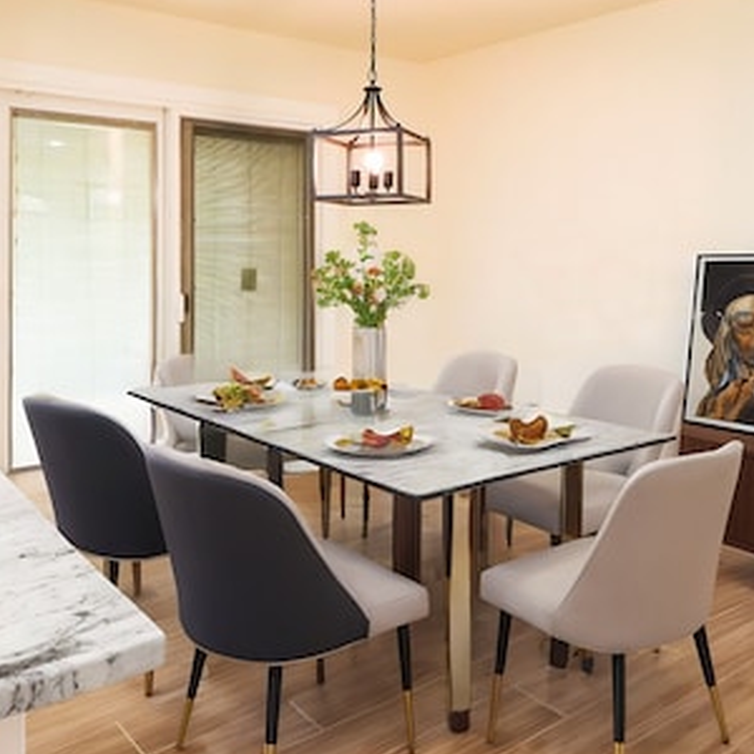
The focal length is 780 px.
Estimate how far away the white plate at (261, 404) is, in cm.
296.0
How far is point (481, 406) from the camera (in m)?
2.883
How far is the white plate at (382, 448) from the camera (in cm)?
227.9
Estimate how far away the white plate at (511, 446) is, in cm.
238.0
